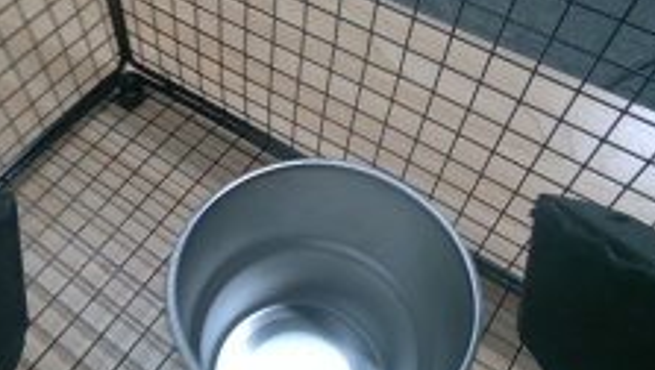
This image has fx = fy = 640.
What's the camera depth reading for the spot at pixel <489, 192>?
Its depth is about 11.5 inches.

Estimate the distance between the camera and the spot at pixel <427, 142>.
I'd estimate 12.0 inches.

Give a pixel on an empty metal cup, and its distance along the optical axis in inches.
<324, 309>, 9.5 inches

